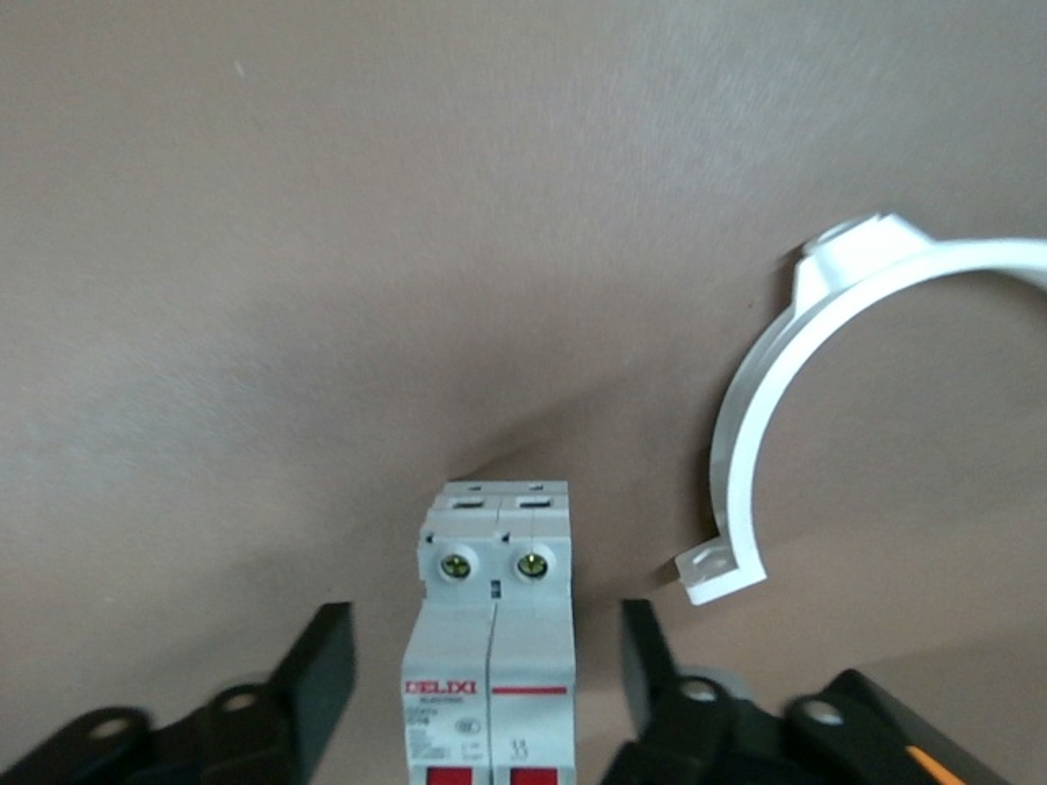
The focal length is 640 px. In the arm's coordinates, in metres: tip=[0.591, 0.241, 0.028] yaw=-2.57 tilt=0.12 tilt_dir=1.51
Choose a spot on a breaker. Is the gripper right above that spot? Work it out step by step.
Breaker: pixel (493, 656)
Where the gripper would land: (485, 625)
Error right in the image ≈ 0.006 m
Error up in the image ≈ 0.014 m, after correcting for the viewing angle (in raw pixels, the point is below the landing spot)
Image right, in the arm's axes = (cos(yaw), sin(yaw)) = (cos(-2.57), sin(-2.57)) = (-0.841, -0.541)
Image up, in the arm's axes = (-sin(yaw), cos(yaw)) = (0.541, -0.841)
Move = error right · image right + error up · image up = 0.006 · (-0.841, -0.541) + 0.014 · (0.541, -0.841) = (0.003, -0.015) m
New position = tip + move = (0.591, 0.241) + (0.003, -0.015) = (0.594, 0.226) m
Length of the move = √(0.003² + (-0.015)²) = 0.015 m
Lined up (within 0.02 m)? 0.015 < 0.02, so yes
